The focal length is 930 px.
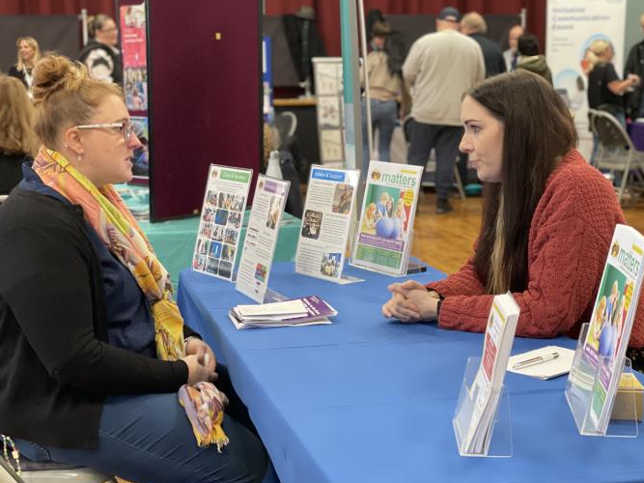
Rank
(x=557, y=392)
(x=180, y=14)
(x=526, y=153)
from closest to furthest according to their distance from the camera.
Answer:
(x=557, y=392) → (x=526, y=153) → (x=180, y=14)

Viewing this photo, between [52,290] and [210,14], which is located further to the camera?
[210,14]

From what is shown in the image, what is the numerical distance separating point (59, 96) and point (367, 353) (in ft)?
2.56

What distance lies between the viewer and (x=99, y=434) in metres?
1.67

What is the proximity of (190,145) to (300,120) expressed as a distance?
5.75 meters

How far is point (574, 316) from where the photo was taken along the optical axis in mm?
1814

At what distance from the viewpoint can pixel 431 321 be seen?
203 cm

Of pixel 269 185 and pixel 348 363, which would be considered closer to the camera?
pixel 348 363

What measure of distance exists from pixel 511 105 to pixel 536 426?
2.59 feet

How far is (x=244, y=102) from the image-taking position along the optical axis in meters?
3.43

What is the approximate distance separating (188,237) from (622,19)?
21.6 feet

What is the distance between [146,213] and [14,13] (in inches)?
264

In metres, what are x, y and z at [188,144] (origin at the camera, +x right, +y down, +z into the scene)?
(-0.47, -0.34, 3.30)

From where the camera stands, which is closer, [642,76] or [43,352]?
[43,352]

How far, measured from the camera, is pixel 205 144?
335 centimetres

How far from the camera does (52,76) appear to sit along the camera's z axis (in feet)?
5.89

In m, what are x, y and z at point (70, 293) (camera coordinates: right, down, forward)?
(-0.43, 0.09, 1.60)

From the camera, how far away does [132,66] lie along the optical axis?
373 cm

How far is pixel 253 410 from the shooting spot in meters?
1.67

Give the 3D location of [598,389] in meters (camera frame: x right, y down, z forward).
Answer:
(0.40, 0.21, 1.33)

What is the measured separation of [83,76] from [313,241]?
868 mm

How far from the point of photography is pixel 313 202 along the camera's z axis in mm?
2487

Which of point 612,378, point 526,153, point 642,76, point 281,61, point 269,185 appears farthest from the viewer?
point 281,61
